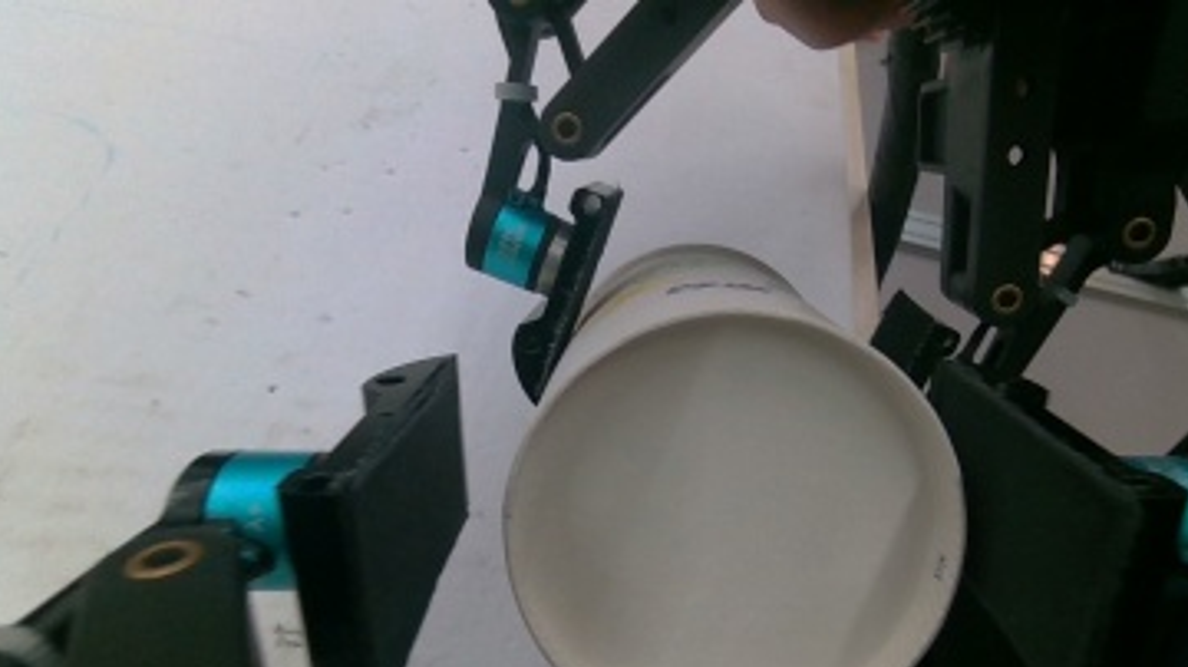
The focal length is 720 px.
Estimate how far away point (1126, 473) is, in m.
0.071
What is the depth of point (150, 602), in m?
0.061
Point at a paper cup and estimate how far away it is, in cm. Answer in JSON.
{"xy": [734, 513], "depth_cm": 8.0}
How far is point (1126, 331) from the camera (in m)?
1.074
